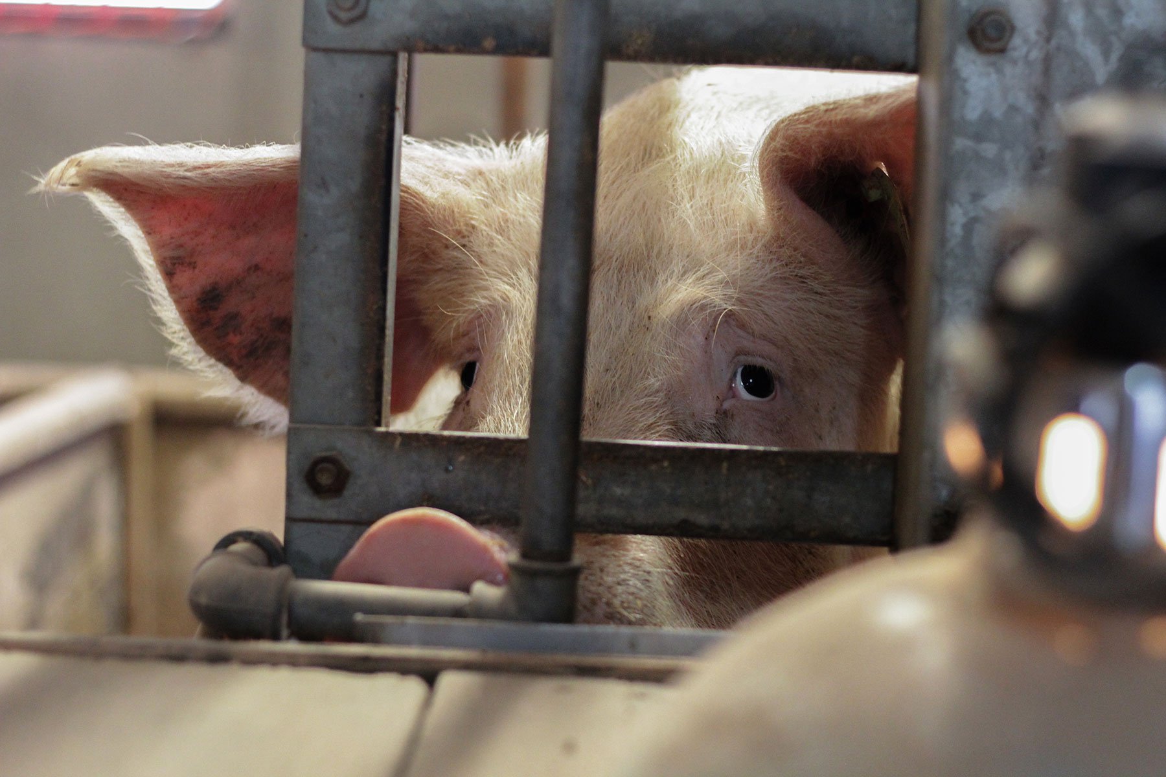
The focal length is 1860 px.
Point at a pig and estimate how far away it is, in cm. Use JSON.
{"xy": [670, 298], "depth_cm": 122.6}
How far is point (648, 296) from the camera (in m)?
1.23
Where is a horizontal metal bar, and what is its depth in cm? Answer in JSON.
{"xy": [604, 491], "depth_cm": 90.3}
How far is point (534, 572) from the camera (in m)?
0.75
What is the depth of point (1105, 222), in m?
0.56
